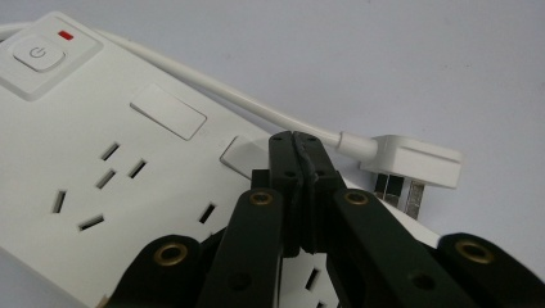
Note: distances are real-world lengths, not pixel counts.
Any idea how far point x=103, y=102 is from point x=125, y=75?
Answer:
16 mm
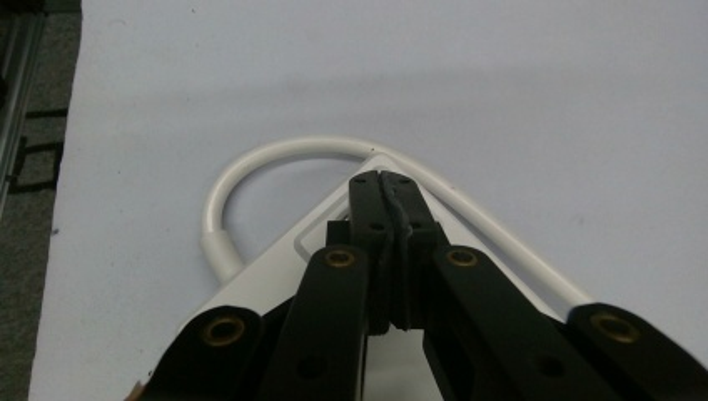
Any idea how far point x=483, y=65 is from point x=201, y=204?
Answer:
132 mm
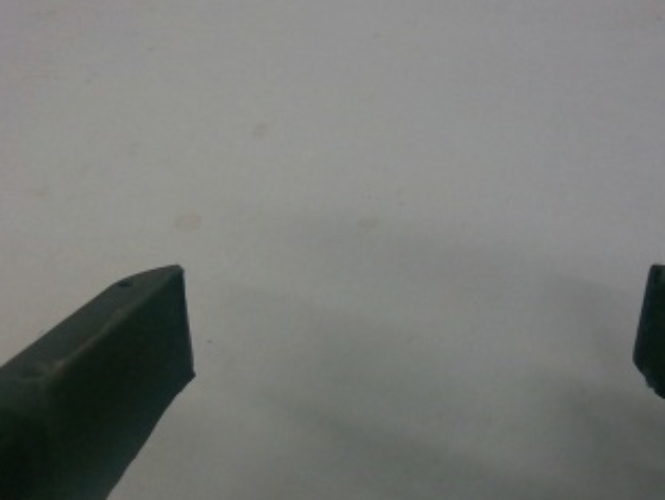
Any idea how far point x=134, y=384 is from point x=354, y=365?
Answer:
60 mm
